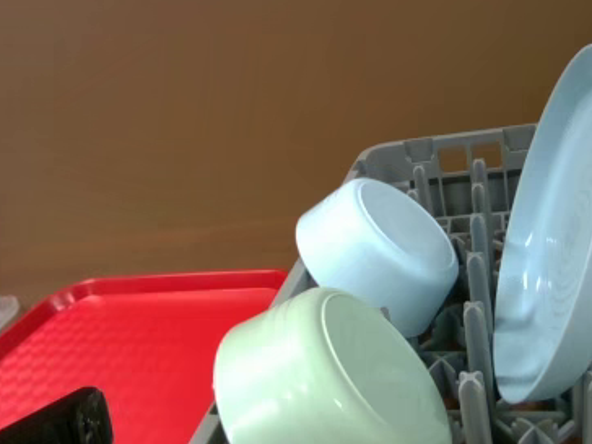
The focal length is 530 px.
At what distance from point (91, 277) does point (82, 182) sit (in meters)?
0.147

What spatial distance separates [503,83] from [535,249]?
0.266m

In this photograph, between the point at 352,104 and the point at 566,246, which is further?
the point at 352,104

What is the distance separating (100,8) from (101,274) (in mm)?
306

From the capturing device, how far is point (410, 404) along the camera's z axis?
0.224 metres

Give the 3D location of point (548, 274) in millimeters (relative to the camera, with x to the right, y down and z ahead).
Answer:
(157, 32, 311)

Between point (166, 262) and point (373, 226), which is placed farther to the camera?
point (166, 262)

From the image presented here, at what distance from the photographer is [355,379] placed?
0.205m

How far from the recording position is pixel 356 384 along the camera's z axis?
0.204m

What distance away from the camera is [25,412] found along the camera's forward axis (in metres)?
0.449

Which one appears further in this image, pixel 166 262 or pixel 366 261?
pixel 166 262

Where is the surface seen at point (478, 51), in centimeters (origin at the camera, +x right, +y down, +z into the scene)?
(18.9, -17.7, 52.6)

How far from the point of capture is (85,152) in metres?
0.719

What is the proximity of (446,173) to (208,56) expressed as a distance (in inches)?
11.86

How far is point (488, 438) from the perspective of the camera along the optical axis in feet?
0.758

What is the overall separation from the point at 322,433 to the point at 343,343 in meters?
0.039

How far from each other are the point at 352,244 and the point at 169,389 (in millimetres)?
205

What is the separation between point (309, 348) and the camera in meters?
0.209

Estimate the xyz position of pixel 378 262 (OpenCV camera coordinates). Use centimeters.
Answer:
(5.0, 2.4, 31.5)

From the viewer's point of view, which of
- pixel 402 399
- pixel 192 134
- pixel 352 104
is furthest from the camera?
pixel 192 134

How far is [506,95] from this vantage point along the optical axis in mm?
538

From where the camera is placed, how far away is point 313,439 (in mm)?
193

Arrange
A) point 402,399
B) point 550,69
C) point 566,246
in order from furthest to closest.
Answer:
point 550,69 > point 566,246 > point 402,399
